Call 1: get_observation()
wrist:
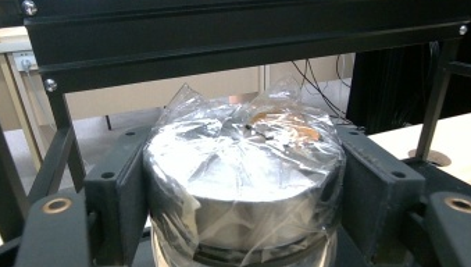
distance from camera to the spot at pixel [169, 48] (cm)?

22 cm

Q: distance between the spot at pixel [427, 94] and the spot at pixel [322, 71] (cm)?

54 cm

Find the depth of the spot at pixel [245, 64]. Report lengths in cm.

25 cm

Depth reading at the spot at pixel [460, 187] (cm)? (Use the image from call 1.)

35 cm

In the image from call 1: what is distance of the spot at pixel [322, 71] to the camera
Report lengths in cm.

173 cm

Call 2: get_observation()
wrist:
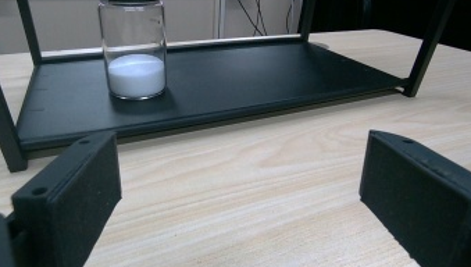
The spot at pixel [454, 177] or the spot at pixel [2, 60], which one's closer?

The spot at pixel [454, 177]

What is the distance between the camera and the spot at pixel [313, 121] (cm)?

28 cm

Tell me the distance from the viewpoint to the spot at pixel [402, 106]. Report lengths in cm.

33 cm

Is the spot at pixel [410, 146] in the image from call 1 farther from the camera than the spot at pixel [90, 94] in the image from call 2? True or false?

True

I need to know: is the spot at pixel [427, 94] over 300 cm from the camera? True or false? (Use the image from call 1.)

False

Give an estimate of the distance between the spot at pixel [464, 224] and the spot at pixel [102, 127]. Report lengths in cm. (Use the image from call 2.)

22 cm

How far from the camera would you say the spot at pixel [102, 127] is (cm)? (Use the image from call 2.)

23 cm

